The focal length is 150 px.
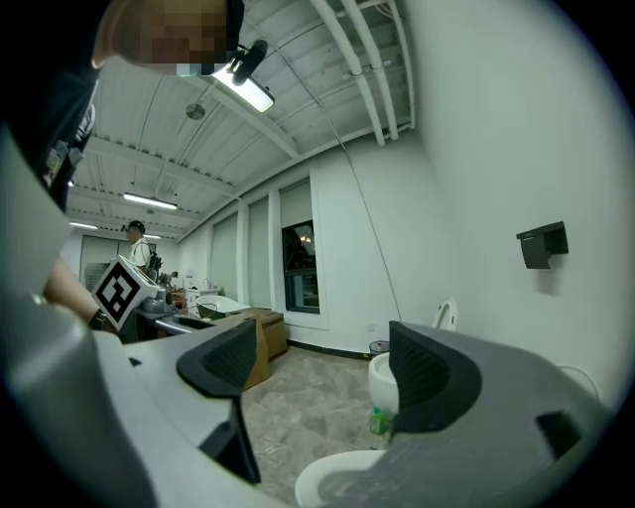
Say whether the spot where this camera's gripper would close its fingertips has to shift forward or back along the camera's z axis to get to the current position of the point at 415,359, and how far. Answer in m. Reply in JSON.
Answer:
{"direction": "back", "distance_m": 0.053}

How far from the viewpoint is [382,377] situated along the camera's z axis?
0.667 meters

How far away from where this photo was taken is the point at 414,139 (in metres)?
1.393

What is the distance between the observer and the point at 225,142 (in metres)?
1.686

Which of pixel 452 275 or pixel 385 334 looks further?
pixel 385 334

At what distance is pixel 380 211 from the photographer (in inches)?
61.51

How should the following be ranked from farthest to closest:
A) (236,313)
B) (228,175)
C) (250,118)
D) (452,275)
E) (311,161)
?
(228,175) → (311,161) → (236,313) → (250,118) → (452,275)

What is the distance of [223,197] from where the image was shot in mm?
3088

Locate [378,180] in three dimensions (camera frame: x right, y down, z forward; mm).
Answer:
(707, -813, 1602)

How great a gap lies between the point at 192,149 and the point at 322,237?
2413 millimetres

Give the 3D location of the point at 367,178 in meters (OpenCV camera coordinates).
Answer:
(0.597, -0.864, 1.673)

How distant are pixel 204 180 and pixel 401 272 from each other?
11.344ft

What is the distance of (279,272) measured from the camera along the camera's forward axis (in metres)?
2.375

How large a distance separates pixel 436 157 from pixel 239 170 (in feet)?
9.617

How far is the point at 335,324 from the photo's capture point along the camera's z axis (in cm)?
167.6

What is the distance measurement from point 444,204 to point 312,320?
206.9 cm

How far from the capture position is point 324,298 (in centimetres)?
178.8

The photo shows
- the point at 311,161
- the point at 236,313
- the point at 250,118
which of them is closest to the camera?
the point at 250,118

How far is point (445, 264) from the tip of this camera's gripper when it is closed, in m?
1.630

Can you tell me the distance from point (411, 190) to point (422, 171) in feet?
0.890

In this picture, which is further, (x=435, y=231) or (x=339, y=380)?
(x=435, y=231)

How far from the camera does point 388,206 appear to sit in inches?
59.94

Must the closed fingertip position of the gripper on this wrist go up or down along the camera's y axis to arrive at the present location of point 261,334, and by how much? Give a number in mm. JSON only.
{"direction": "down", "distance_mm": 755}

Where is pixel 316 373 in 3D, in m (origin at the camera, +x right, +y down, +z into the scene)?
(-0.027, 1.287, 1.274)

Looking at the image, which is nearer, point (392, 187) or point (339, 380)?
point (339, 380)

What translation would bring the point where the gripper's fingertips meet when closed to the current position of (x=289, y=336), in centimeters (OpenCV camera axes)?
(-42.7, 124.8, 188.9)

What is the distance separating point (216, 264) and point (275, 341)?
298.7cm
